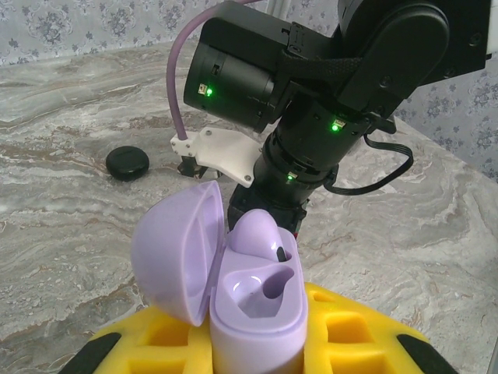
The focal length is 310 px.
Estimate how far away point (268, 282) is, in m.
0.072
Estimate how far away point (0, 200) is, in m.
0.311
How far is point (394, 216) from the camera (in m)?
0.435
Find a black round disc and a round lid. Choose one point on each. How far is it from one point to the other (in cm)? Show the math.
Black round disc: at (127, 163), depth ≈ 36.0 cm
Round lid: at (177, 241), depth ≈ 5.7 cm
Gap in the image plane ≈ 14.0 cm
Depth gap = 36.0 - 5.7 = 30.3 cm
Total distance = sqrt(gap in the image plane^2 + depth gap^2) = sqrt(14.0^2 + 30.3^2) = 33.4 cm
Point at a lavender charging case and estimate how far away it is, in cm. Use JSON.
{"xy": [191, 270], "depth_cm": 6.2}
